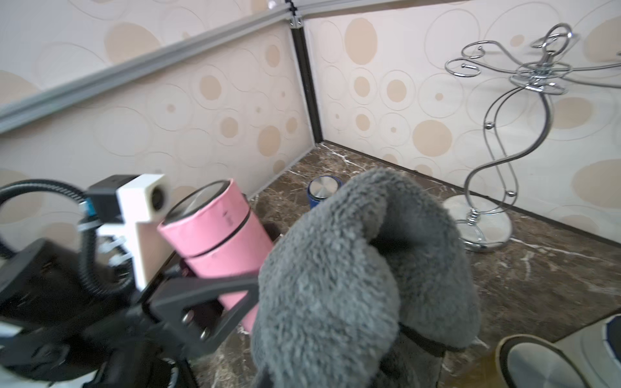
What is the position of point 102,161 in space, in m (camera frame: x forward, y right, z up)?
(0.478, -0.459, 0.065)

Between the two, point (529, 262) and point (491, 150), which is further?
point (491, 150)

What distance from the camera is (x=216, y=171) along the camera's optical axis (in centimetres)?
67.5

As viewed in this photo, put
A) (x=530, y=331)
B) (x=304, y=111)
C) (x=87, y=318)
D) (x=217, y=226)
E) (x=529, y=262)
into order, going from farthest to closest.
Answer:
1. (x=304, y=111)
2. (x=529, y=262)
3. (x=530, y=331)
4. (x=87, y=318)
5. (x=217, y=226)

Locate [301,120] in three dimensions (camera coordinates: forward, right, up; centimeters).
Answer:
(85.0, -3.0, 26.4)

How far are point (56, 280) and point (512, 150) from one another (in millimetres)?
754

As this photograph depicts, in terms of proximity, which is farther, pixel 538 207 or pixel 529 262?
pixel 538 207

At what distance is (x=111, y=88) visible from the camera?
0.448 meters

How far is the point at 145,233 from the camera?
0.582 feet

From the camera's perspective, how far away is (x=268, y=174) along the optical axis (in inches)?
32.63

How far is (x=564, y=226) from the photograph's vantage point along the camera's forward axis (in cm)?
47.2

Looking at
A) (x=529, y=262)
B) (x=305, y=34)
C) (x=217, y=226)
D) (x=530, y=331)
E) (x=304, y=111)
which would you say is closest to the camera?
(x=217, y=226)

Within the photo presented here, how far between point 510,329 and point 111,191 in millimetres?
579

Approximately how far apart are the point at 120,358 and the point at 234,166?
1.638 feet

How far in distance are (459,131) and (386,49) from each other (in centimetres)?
26.6

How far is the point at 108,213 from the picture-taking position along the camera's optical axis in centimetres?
16.8

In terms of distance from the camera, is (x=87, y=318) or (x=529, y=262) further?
(x=529, y=262)

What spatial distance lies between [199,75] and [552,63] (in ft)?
2.200

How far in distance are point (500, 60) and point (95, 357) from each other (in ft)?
2.415

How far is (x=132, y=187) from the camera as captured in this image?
0.163 meters

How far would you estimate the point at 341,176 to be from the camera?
720 mm

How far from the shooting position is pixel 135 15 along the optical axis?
43.5 cm

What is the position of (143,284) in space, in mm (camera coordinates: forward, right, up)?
(182, -140, -72)
